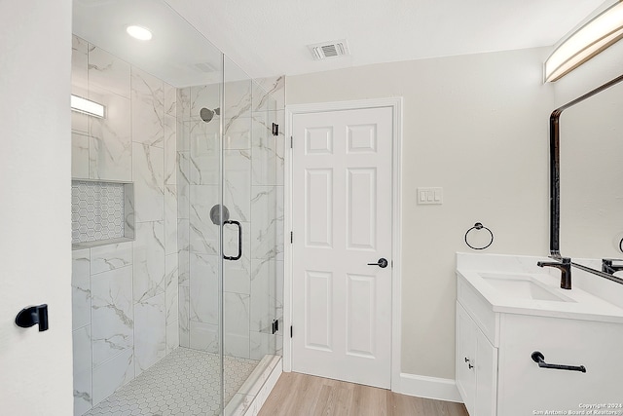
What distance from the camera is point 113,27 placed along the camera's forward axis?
1.30m

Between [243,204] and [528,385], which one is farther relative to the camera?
[243,204]

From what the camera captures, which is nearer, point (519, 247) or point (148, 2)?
point (148, 2)

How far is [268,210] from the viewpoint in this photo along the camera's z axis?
2295 mm

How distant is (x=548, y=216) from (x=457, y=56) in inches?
47.0

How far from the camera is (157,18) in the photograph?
4.75 ft

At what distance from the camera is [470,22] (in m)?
1.60

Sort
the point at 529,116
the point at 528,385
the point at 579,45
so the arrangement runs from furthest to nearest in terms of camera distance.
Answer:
the point at 529,116
the point at 579,45
the point at 528,385

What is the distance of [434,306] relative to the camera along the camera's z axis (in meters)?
2.01

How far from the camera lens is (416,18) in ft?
5.16

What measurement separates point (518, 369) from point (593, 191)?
97 cm

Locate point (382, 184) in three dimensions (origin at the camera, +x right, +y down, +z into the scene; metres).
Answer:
(0.51, -0.17, 2.08)

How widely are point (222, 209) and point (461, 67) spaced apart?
185cm

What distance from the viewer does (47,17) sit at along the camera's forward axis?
2.76 feet

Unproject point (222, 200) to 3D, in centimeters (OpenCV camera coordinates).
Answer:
(-57, -5, 186)

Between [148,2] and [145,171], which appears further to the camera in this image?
[145,171]

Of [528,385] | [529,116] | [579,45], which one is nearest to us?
[528,385]

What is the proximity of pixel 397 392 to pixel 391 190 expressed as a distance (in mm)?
1429

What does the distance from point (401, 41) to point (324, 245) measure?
1.46 m

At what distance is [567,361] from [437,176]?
1175 mm

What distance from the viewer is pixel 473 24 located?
1615mm

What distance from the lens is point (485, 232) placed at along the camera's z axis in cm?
191

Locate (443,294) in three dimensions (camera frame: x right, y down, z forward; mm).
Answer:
(914, 601, 2000)
